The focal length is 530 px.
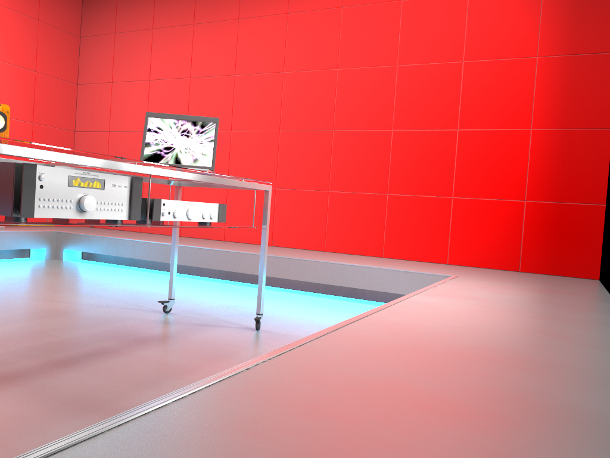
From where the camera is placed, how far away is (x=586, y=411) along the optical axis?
0.92m

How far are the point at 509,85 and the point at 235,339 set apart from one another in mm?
2735

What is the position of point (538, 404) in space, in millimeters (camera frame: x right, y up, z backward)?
(413, -311, -937)

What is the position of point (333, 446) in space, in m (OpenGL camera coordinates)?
(0.04, -0.29, -0.71)

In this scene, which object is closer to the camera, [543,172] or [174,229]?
[174,229]

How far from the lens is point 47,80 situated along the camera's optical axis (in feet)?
17.4

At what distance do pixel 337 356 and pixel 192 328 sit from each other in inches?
54.2

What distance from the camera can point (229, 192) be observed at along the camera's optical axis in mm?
4781

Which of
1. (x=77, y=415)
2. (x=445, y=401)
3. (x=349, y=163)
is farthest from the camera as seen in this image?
(x=349, y=163)

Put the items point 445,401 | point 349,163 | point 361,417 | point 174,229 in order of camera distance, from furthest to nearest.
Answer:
point 349,163 → point 174,229 → point 445,401 → point 361,417

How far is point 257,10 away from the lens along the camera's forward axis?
15.3 feet

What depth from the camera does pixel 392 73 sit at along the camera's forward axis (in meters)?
4.12

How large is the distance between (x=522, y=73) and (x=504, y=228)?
1098mm

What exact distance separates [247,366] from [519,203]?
125 inches

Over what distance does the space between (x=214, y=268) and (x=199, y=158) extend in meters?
1.59

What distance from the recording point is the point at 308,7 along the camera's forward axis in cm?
444

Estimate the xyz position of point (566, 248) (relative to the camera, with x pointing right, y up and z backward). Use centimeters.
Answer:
(178, -13, -359)

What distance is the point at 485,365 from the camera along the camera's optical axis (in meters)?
1.18

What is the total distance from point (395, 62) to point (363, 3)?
577 millimetres

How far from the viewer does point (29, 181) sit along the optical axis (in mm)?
1380

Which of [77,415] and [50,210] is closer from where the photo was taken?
[77,415]

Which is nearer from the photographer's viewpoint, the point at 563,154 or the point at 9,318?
the point at 9,318

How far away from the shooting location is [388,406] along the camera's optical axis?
875mm
